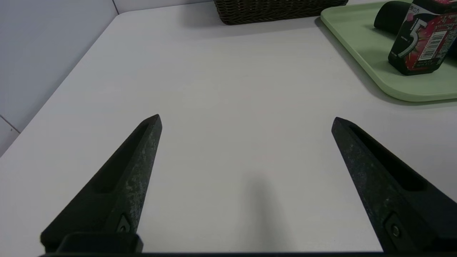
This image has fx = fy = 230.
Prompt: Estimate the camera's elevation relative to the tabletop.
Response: 17.2 centimeters

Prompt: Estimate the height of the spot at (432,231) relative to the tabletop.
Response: 10.3 centimeters

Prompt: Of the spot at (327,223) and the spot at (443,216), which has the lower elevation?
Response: the spot at (327,223)

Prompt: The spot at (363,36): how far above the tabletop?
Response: 0.0 centimeters

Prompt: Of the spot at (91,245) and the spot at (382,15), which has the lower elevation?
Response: the spot at (382,15)

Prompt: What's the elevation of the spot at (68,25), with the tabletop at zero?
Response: 4.8 centimeters

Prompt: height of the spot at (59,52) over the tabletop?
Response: 2.8 centimeters

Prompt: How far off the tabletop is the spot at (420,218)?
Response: 10.2 centimeters

